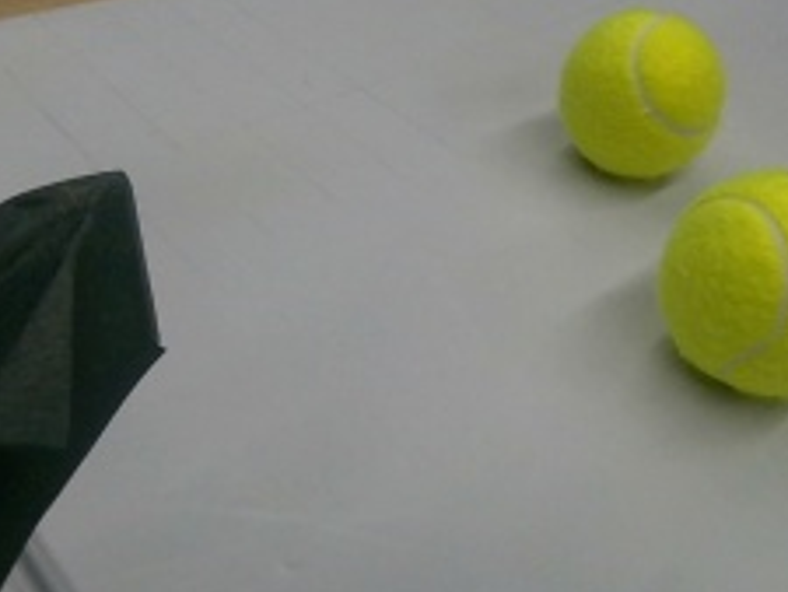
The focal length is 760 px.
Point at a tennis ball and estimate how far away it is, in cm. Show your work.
Position in the image: (775, 260)
Endpoints: (777, 173), (777, 397)
Size in the image = 397 − 173 = 224 px
True size ≈ 6.2 cm
Distance from the camera = focal length × true size ÷ size in the image = 760 × 6.2 ÷ 224 = 21.0 cm
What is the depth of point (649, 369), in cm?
24.0
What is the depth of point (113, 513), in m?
0.183
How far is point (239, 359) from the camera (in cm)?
22.4
